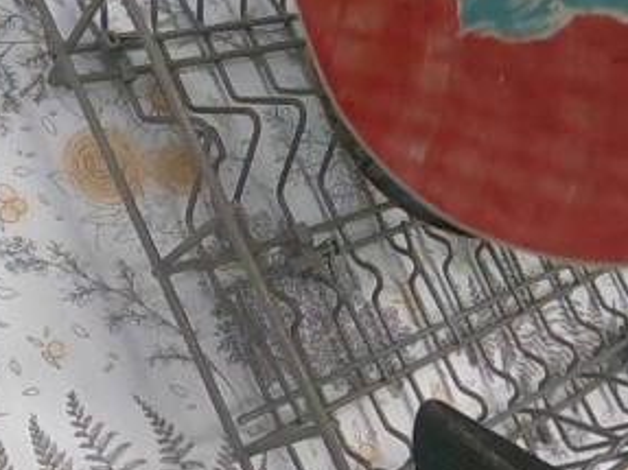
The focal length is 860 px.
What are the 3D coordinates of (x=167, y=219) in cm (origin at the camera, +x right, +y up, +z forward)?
(-6.9, 0.7, 40.3)

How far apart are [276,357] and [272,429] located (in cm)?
3.5

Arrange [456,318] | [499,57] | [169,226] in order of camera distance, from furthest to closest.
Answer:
[456,318] → [169,226] → [499,57]

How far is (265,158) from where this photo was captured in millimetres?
448

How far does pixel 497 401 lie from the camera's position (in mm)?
480

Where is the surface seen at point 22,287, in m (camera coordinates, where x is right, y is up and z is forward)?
(-0.122, -0.022, 0.349)

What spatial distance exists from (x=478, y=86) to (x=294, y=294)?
13.8cm

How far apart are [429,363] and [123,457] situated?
0.18 m

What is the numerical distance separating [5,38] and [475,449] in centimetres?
33.6

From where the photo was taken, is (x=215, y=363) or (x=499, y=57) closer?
(x=499, y=57)

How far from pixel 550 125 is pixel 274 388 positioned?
0.17 meters

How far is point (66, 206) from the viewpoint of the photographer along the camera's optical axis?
375 mm

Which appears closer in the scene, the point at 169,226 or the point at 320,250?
the point at 169,226

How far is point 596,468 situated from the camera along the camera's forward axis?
0.47 metres

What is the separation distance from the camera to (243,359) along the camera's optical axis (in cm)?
39.8

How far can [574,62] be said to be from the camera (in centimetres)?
32.2

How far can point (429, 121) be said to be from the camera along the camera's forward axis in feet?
1.19

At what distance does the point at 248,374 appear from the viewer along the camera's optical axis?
0.40 m

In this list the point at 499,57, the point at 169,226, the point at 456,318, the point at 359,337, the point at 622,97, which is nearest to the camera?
the point at 622,97

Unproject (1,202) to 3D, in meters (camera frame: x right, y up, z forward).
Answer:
(-0.134, 0.015, 0.357)

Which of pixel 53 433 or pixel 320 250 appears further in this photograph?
pixel 320 250

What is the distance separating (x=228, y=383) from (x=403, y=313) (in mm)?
116

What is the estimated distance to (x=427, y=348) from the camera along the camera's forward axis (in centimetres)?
46.7
